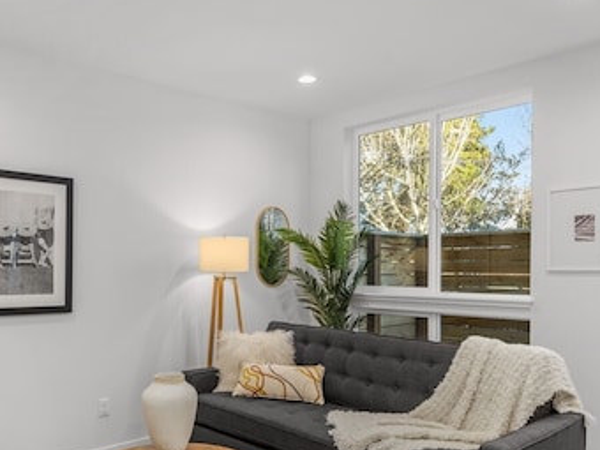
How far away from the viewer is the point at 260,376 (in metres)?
3.52

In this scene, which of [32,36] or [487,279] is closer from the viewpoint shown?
[32,36]

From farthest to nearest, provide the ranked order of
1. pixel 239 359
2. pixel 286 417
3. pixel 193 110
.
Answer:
pixel 193 110 → pixel 239 359 → pixel 286 417

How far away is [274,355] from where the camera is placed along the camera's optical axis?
12.3ft

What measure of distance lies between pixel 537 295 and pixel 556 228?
43 cm

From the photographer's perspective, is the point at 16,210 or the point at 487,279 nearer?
the point at 16,210

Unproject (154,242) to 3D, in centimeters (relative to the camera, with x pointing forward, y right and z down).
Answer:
(404, -103, 13)

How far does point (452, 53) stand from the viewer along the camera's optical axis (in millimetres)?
3785

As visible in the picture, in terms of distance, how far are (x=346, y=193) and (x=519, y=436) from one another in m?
2.91

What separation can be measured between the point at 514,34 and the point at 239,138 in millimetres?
2085

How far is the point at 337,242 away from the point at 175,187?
132cm

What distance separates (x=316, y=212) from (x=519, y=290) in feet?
6.01

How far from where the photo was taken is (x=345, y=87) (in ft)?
14.5

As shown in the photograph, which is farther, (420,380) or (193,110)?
(193,110)

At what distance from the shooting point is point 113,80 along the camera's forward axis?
3903 millimetres

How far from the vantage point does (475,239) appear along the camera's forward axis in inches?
171

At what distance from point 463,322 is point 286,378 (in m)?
1.51

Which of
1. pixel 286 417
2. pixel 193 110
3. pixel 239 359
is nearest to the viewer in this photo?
pixel 286 417

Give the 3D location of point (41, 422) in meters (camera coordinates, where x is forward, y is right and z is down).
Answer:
(3.35, -1.57, 1.20)

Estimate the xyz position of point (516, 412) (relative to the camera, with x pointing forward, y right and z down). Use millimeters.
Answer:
(2737, 977, 859)

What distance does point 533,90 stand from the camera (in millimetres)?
3979

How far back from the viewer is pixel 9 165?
3338mm

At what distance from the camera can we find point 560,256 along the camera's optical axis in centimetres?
375
